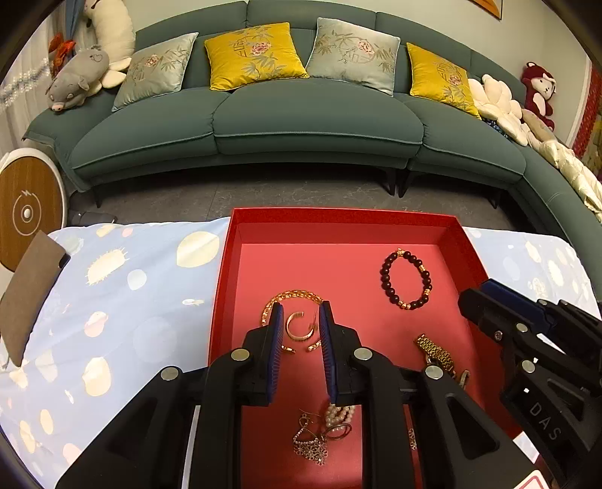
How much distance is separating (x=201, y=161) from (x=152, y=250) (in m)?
0.61

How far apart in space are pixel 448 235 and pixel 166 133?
2.631ft

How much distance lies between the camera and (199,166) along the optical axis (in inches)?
29.12

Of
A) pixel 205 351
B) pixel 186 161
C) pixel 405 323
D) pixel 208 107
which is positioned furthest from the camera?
pixel 186 161

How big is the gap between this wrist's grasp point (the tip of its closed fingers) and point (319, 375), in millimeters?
73

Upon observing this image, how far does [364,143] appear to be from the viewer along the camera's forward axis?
2.204 ft

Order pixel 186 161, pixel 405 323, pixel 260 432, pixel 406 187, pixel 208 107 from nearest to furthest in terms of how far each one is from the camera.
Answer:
1. pixel 260 432
2. pixel 405 323
3. pixel 208 107
4. pixel 186 161
5. pixel 406 187

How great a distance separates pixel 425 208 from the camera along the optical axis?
0.93m

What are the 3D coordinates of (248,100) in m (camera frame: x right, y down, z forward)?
(-0.178, -0.505, 0.640)

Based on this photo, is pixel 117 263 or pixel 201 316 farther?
pixel 117 263

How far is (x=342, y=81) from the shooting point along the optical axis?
826 mm

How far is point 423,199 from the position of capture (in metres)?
0.97

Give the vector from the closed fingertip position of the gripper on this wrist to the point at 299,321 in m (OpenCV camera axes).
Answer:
(-0.002, 0.024, 0.064)

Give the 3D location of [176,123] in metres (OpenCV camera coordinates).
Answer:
(-0.409, -0.422, 0.592)

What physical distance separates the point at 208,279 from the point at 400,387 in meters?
0.19

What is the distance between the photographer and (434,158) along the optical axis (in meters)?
0.71

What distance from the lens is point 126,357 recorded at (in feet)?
0.51

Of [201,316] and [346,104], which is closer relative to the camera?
[201,316]

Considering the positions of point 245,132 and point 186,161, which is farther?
point 186,161

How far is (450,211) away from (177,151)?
1166 millimetres

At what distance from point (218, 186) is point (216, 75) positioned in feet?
1.67

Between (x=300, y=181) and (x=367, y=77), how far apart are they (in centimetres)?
59.0

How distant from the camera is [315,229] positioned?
23.1 cm

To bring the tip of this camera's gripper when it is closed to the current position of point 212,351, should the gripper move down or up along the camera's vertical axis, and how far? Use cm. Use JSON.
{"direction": "down", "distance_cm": 2.6}

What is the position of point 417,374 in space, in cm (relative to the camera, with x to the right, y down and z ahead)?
(4.1, 4.4, 6.9)

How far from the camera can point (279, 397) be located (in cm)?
15.3

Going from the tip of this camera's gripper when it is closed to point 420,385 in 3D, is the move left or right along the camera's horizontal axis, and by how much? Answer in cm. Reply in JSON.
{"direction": "right", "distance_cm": 4.1}
